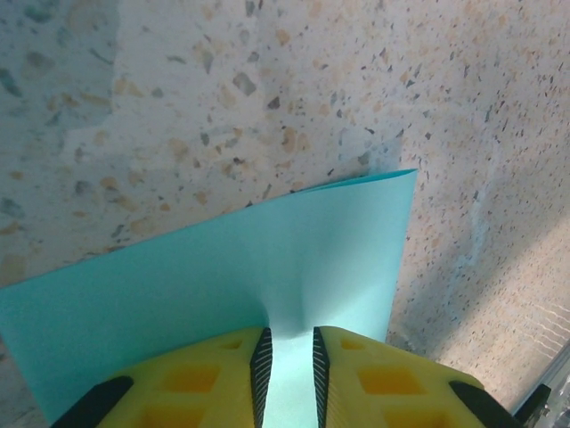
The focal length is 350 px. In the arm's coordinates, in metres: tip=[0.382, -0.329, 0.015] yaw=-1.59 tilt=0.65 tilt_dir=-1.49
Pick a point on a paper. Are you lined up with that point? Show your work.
Paper: pixel (268, 259)
Where the gripper would land if lowered vertically: (284, 335)
Offset right in the image ≈ -0.004 m
Offset up in the image ≈ 0.026 m
Image right, in the arm's axes = (cos(yaw), sin(yaw)) = (cos(-1.59), sin(-1.59)) = (-0.019, -1.000)
Image up, in the arm's axes = (-sin(yaw), cos(yaw)) = (1.000, -0.019)
Move = offset right · image right + offset up · image up = -0.004 · (-0.019, -1.000) + 0.026 · (1.000, -0.019) = (0.026, 0.004) m
Target = tip + move = (0.382, -0.329) + (0.026, 0.004) = (0.408, -0.325) m
Distance to move = √(0.026² + 0.004²) = 0.026 m
Lined up (within 0.02 m)? 0.026 ≥ 0.02, so no
